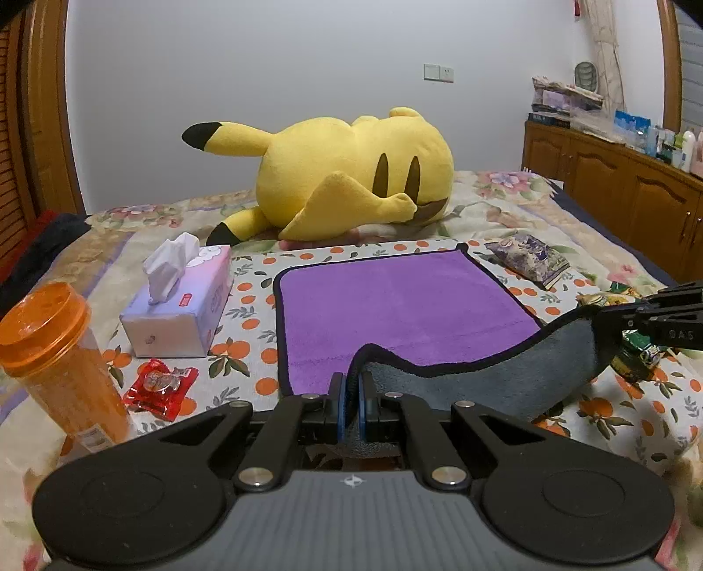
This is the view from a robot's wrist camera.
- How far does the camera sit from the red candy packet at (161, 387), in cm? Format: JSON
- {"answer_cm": 24.5}
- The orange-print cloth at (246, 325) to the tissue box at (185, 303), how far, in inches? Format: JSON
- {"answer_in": 3.1}
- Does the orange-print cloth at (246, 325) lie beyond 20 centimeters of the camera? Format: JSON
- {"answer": true}
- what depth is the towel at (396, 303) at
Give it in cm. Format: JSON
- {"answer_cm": 37.6}
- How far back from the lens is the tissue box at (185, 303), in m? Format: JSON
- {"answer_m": 0.281}
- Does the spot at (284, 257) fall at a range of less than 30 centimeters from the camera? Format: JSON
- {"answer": false}
